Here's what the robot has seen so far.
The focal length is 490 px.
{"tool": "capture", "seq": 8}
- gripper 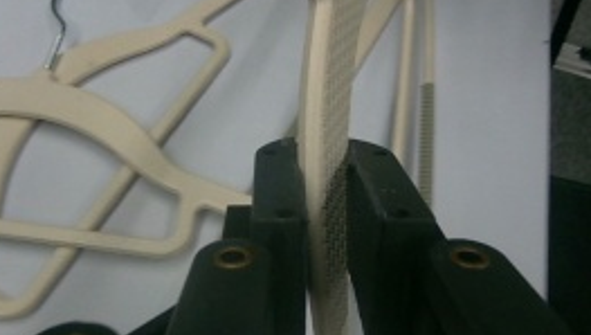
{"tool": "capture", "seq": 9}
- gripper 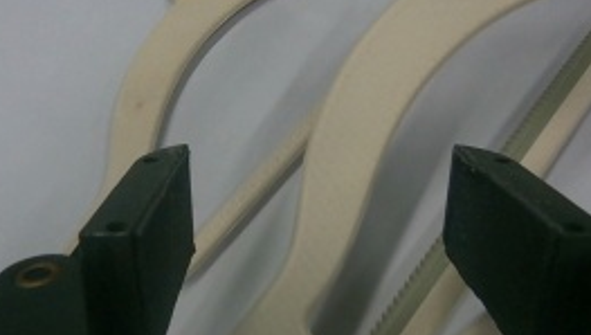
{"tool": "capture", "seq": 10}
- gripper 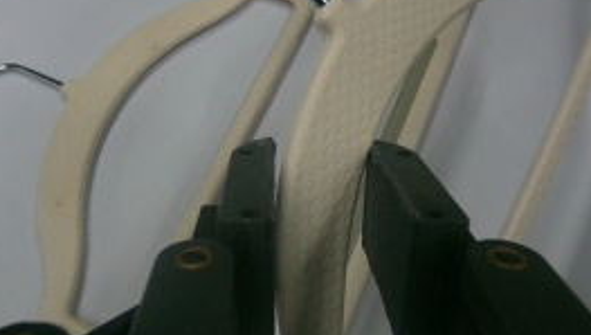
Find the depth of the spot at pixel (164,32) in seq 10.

Roughly 19.7 cm.

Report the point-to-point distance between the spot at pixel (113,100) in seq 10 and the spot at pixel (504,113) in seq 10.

Around 14.9 cm, point to point.

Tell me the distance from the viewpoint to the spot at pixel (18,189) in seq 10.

Maybe 17.6 cm.

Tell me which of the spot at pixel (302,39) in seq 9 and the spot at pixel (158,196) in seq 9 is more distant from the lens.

The spot at pixel (302,39) in seq 9 is farther.

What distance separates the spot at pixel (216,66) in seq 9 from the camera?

The camera is 16.3 cm from the spot at pixel (216,66) in seq 9.

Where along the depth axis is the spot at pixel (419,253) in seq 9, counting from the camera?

Looks like 13.4 cm.

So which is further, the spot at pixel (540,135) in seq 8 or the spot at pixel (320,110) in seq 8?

I'd go with the spot at pixel (540,135) in seq 8.

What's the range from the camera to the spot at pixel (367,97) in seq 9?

That's 9.6 cm.

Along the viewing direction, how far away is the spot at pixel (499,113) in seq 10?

I'd say 18.4 cm.

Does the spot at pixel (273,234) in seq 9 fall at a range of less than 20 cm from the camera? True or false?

True

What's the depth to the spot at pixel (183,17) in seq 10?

The camera is 20.0 cm from the spot at pixel (183,17) in seq 10.

